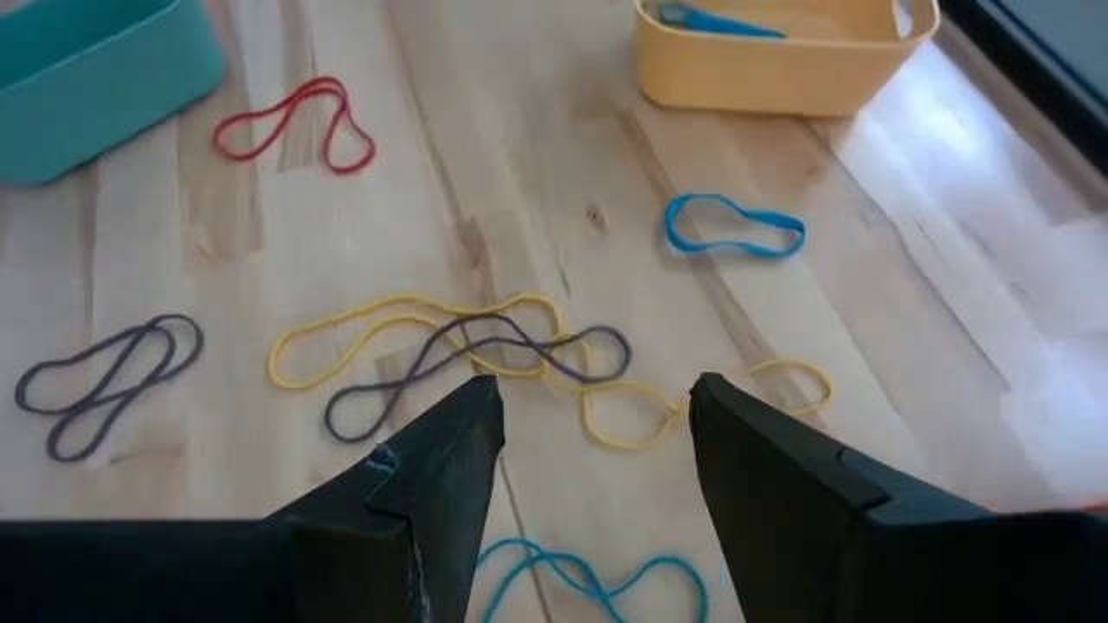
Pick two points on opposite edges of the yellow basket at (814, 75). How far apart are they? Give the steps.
Physical size ≈ 13.4 cm
Edges: (637, 57), (906, 57)
Size in the image = 906 − 637 = 269 px
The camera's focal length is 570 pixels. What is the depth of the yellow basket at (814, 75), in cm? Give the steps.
Distance = focal length × physical size / size in the image = 570 × 13.4 / 269 = 28.4 cm
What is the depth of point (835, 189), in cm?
30.8
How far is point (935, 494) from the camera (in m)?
0.06
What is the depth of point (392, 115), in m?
0.34
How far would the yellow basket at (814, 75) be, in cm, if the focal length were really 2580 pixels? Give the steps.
Distance = focal length × physical size / size in the image = 2580 × 13.4 / 269 = 128.5 cm
